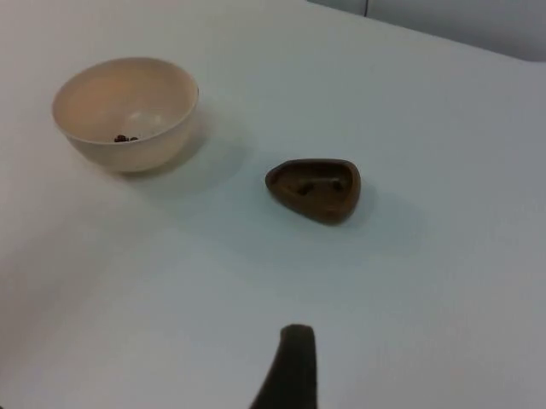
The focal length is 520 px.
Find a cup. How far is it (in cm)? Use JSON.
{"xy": [315, 188], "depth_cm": 53.4}
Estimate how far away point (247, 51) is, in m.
0.71
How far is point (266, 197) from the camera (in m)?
0.53
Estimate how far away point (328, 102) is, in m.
0.63
